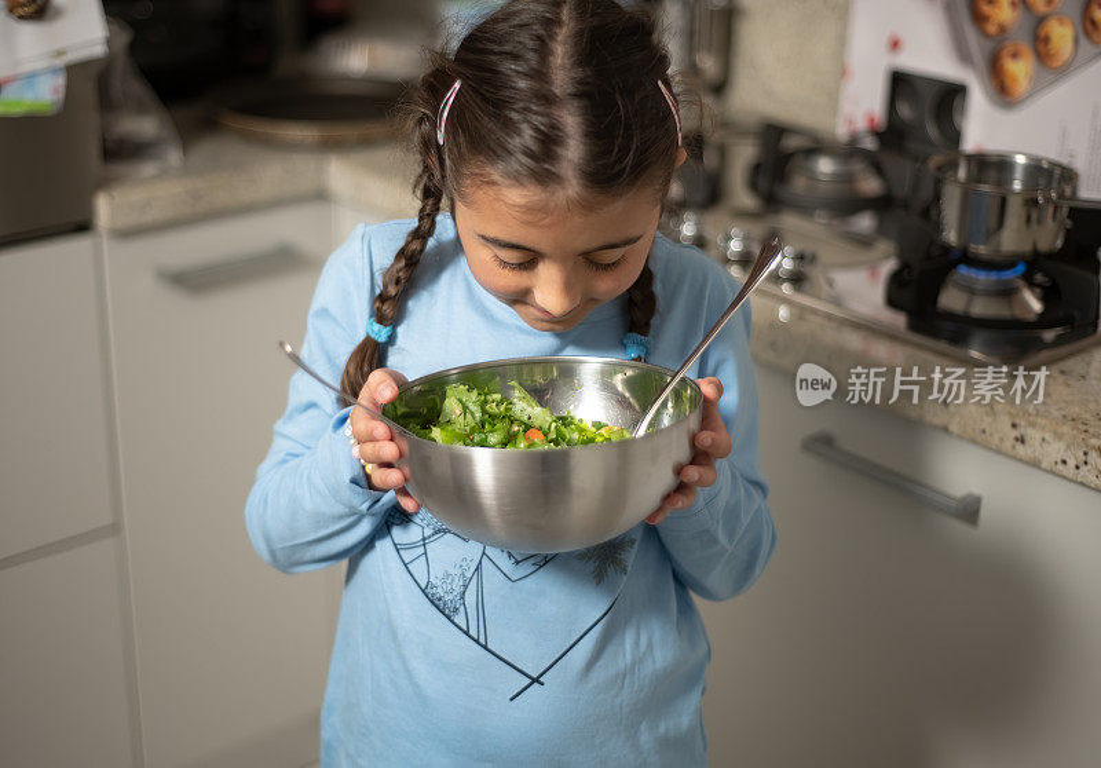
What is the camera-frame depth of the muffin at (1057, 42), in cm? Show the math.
Edge pixels: (1055, 14), (1055, 71)
True span across the view ≈ 6.3 cm
Span in pixels = 71 − 14 = 57 px
Focal length ≈ 1270 px
Distance = focal length × true span ÷ span in pixels = 1270 × 6.3 ÷ 57 = 140.4 cm
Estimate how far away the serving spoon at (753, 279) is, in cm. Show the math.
Edge pixels: (780, 237), (639, 437)
True span across the view ≈ 15.6 cm
Span in pixels = √((780 − 639)² + (437 − 237)²) = 245 px
Distance = focal length × true span ÷ span in pixels = 1270 × 15.6 ÷ 245 = 80.9 cm
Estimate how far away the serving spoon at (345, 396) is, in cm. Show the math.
Edge pixels: (279, 342), (404, 434)
True span across the view ≈ 9.4 cm
Span in pixels = √((404 − 279)² + (434 − 342)²) = 155 px
Distance = focal length × true span ÷ span in pixels = 1270 × 9.4 ÷ 155 = 77.0 cm
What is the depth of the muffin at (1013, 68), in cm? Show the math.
Edge pixels: (1013, 41), (1013, 103)
True span across the view ≈ 7.2 cm
Span in pixels = 103 − 41 = 62 px
Distance = focal length × true span ÷ span in pixels = 1270 × 7.2 ÷ 62 = 147.5 cm
